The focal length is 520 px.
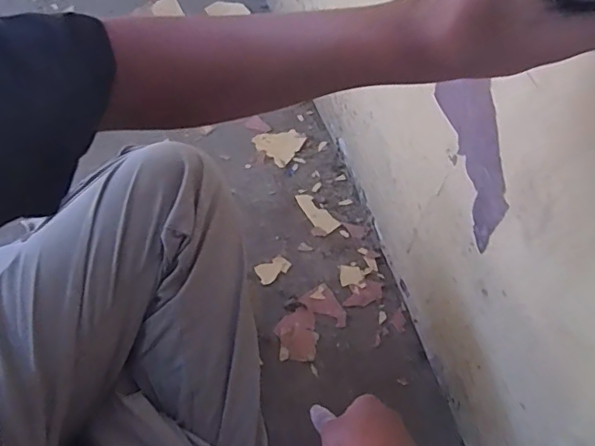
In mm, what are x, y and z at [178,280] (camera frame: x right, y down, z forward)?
(-128, 61, 556)

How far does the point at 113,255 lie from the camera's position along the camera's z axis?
0.544m

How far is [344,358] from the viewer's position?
720 mm

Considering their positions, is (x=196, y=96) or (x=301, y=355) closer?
(x=196, y=96)

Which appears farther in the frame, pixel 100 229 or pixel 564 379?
pixel 100 229

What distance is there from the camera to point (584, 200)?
0.366 m

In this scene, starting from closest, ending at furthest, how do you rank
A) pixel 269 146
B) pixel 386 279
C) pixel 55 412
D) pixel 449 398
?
pixel 55 412, pixel 449 398, pixel 386 279, pixel 269 146

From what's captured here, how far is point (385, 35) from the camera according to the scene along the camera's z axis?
0.308 m

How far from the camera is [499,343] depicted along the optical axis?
52.3 centimetres

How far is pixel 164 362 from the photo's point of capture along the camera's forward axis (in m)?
0.548

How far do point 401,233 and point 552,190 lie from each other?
314 mm

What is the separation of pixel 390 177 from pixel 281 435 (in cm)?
37.0

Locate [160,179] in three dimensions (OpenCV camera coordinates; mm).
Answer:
(-151, -47, 570)

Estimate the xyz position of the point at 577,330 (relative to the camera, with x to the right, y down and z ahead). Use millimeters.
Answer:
(219, 84, 405)

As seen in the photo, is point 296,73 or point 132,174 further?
point 132,174

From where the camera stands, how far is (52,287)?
52.8cm

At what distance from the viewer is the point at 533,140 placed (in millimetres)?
403

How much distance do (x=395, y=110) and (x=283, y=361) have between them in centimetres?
36.8

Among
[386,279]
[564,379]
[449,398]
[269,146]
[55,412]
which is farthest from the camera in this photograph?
[269,146]

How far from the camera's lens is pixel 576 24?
248 millimetres

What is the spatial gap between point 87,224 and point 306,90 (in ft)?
1.044

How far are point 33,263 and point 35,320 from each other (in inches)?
2.40

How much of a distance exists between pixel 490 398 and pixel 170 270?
1.234 feet
